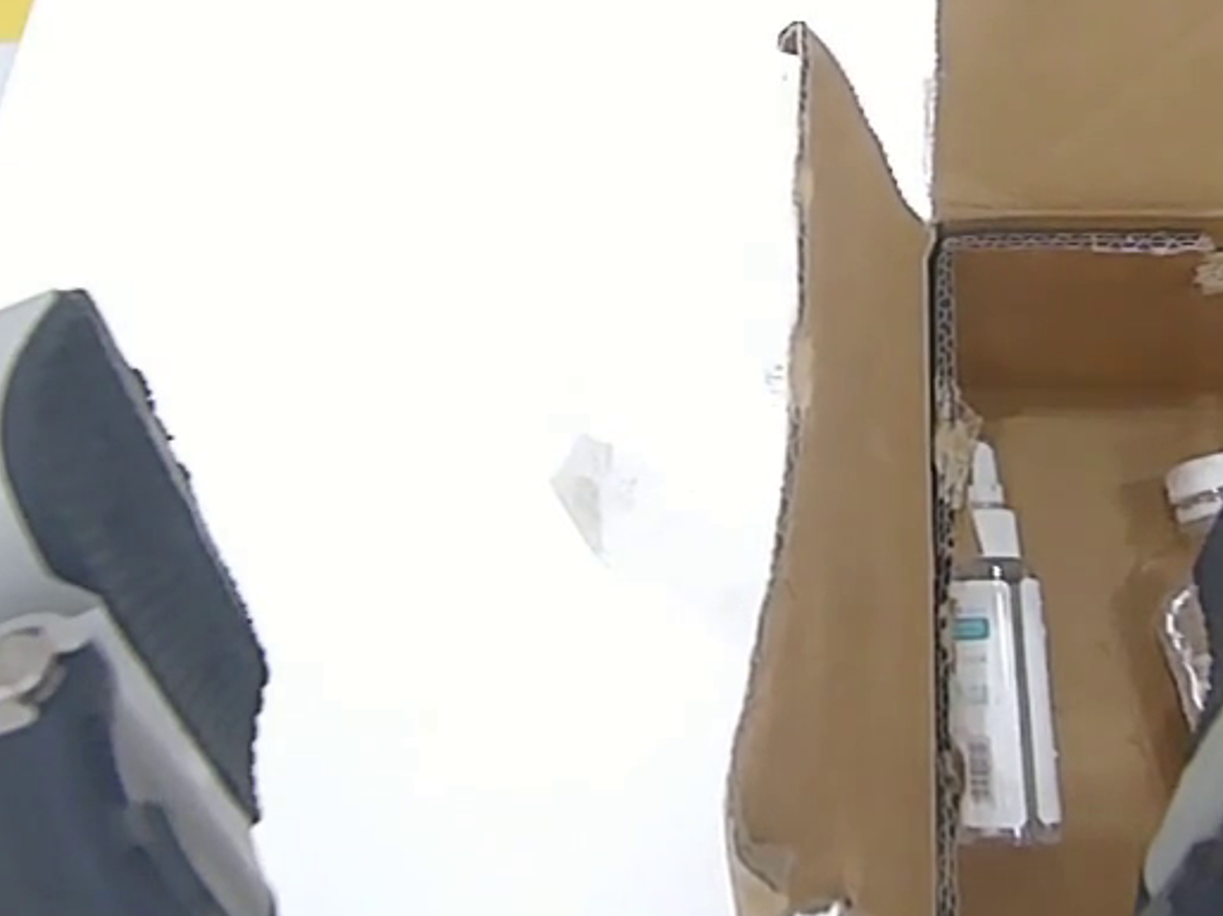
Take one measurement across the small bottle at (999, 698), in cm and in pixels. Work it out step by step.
True size ~ 14.1 cm
Edge pixels: (976, 446), (1013, 842)
Size in the image = sqrt((1013 - 976)**2 + (842 - 446)**2) = 398 px
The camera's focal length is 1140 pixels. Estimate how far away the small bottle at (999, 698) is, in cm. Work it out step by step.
Distance = focal length * true size / size in the image = 1140 * 14.1 / 398 = 40.4 cm
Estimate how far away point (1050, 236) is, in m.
0.322
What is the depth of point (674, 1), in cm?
53.5
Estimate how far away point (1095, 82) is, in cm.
29.8
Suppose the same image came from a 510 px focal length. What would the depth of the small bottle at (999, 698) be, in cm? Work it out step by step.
Distance = focal length * true size / size in the image = 510 * 14.1 / 398 = 18.1 cm
